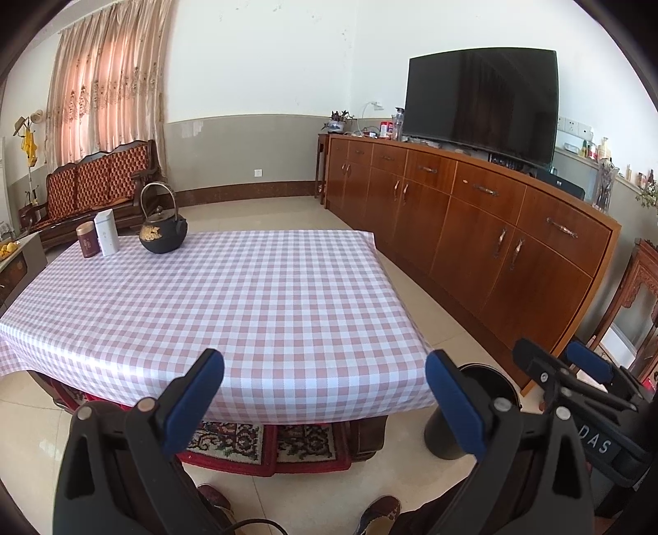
What depth would a depth sensor at the camera report for the checked tablecloth near (246, 296)? I need it in meters. Round it. Answer in JSON. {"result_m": 0.46}
Give an estimate of the distance between the checked tablecloth near (246, 296) and the long wooden sideboard near (473, 214). I need it in meters. Round it. Answer in JSON. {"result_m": 0.99}
Let me know whether the point at (392, 438) is farther from the camera than 0.4m. Answer in JSON. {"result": true}
Which is the more distant of the long wooden sideboard near (473, 214) and the red rug near (262, 444)? Answer in JSON. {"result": "long wooden sideboard"}
